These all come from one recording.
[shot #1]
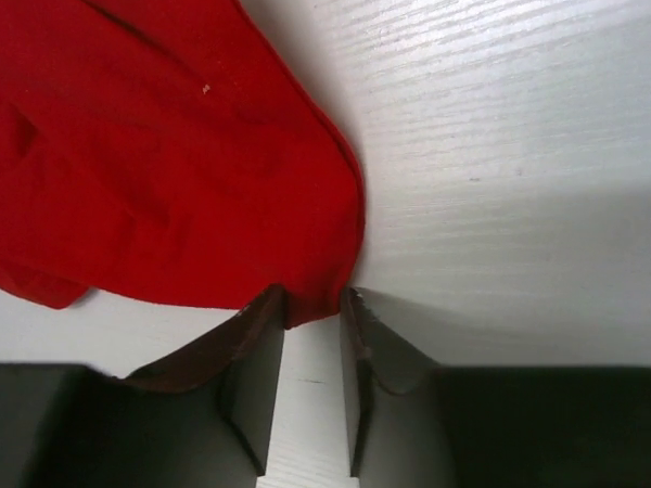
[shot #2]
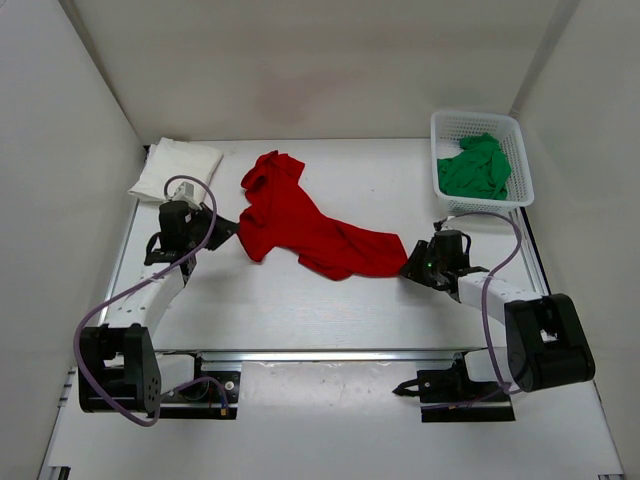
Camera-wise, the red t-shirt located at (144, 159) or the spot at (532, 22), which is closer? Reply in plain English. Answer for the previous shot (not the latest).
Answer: The spot at (532, 22) is closer.
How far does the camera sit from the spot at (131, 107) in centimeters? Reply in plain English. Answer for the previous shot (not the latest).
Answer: The camera is 15.6 cm from the spot at (131, 107).
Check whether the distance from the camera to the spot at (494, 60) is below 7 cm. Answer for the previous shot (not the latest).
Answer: no
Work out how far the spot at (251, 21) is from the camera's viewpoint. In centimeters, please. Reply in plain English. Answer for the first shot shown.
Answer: It's about 13.0 cm away.
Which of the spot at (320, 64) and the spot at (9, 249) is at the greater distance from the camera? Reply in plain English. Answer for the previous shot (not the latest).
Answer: That would be the spot at (9, 249).
